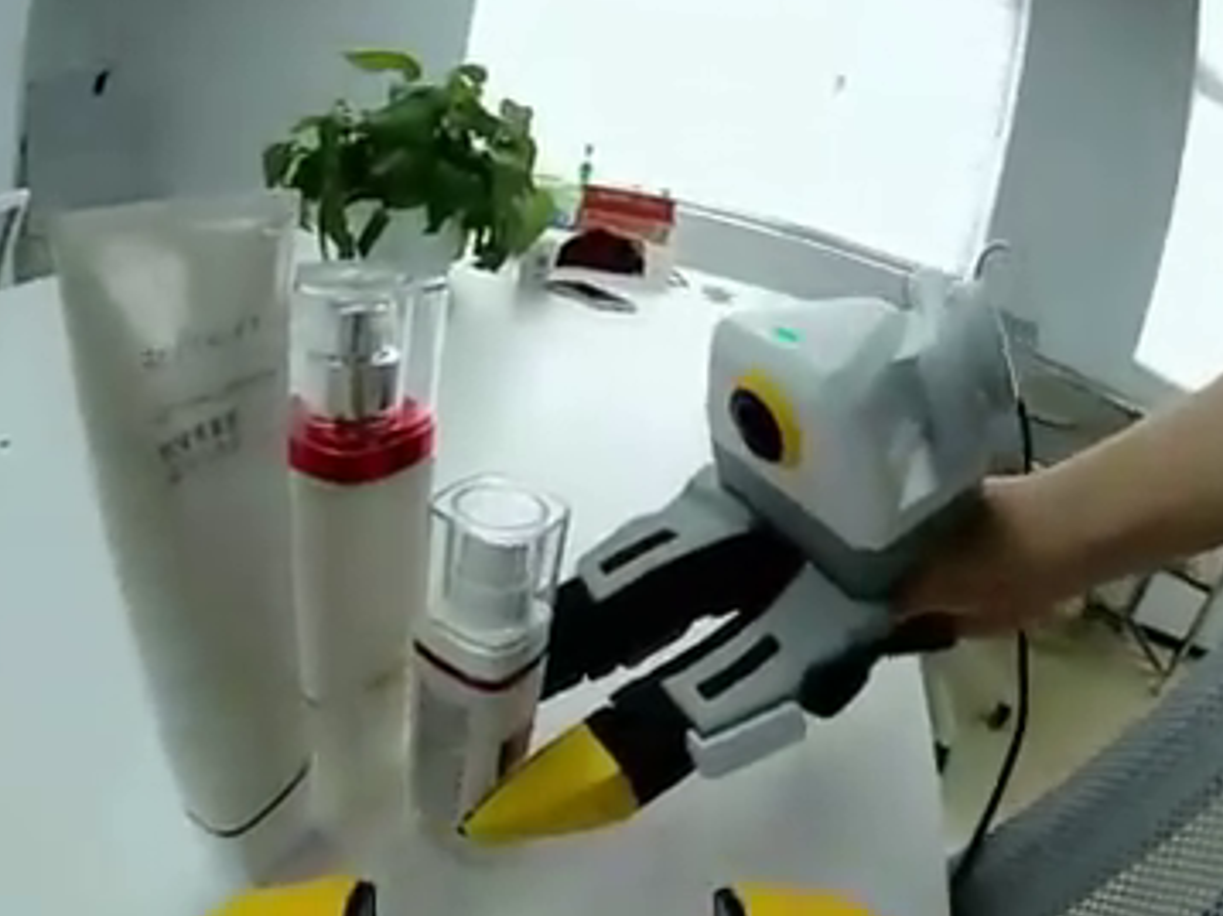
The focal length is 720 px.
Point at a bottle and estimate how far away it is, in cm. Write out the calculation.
Position in the image: (500, 531)
Endpoints: (414, 645), (542, 664)
Size in the image = sqrt((542 - 414)^2 + (664 - 645)^2) = 129 px
Physical size: about 3.2 cm
Depth = focal length * physical size / size in the image = 720 * 3.2 / 129 = 17.9 cm
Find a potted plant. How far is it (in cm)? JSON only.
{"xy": [408, 182], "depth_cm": 76.6}
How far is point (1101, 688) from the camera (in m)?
1.803
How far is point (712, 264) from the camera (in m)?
2.170
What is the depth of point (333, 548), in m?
0.181
